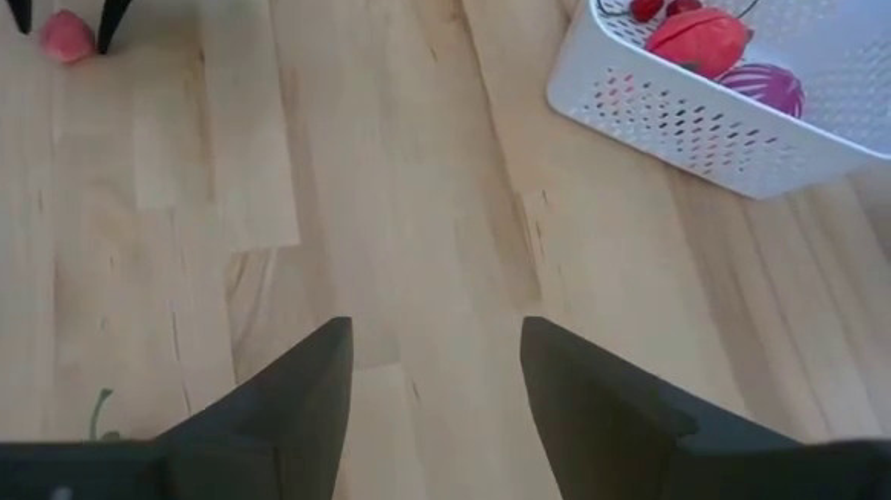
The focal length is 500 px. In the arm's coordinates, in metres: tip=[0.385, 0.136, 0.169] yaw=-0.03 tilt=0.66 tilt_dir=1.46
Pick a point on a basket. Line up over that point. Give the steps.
Basket: pixel (668, 112)
Spot straight below the gripper: (395, 374)
Error right in the image ≈ 0.158 m
Error up in the image ≈ 0.150 m
Image right, in the arm's axes = (cos(yaw), sin(yaw)) = (cos(-0.03), sin(-0.03)) = (1.000, -0.030)
Image up, in the arm's axes = (-sin(yaw), cos(yaw)) = (0.030, 1.000)
Move = error right × image right + error up × image up = 0.158 × (1.000, -0.030) + 0.150 × (0.030, 1.000) = (0.163, 0.145) m
New position = tip + move = (0.385, 0.136) + (0.163, 0.145) = (0.548, 0.281) m
Distance to move = √(0.163² + 0.145²) = 0.218 m
Already lined up (within 0.02 m)? 0.218 ≥ 0.02, so no
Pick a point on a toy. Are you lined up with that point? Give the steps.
Toy: pixel (760, 81)
Spot straight below the gripper: (395, 374)
Error right in the image ≈ 0.230 m
Error up in the image ≈ 0.182 m
Image right, in the arm's axes = (cos(yaw), sin(yaw)) = (cos(-0.03), sin(-0.03)) = (1.000, -0.030)
Image up, in the arm's axes = (-sin(yaw), cos(yaw)) = (0.030, 1.000)
Move = error right × image right + error up × image up = 0.230 × (1.000, -0.030) + 0.182 × (0.030, 1.000) = (0.235, 0.175) m
New position = tip + move = (0.385, 0.136) + (0.235, 0.175) = (0.620, 0.311) m
Distance to move = √(0.235² + 0.175²) = 0.293 m
Lined up (within 0.02 m)? 0.293 ≥ 0.02, so no
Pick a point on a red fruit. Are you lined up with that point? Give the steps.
Red fruit: pixel (648, 2)
Spot straight below the gripper: (395, 374)
Error right in the image ≈ 0.183 m
Error up in the image ≈ 0.266 m
Image right, in the arm's axes = (cos(yaw), sin(yaw)) = (cos(-0.03), sin(-0.03)) = (1.000, -0.030)
Image up, in the arm's axes = (-sin(yaw), cos(yaw)) = (0.030, 1.000)
Move = error right × image right + error up × image up = 0.183 × (1.000, -0.030) + 0.266 × (0.030, 1.000) = (0.191, 0.261) m
New position = tip + move = (0.385, 0.136) + (0.191, 0.261) = (0.576, 0.397) m
Distance to move = √(0.191² + 0.261²) = 0.323 m
Lined up (within 0.02 m)? 0.323 ≥ 0.02, so no
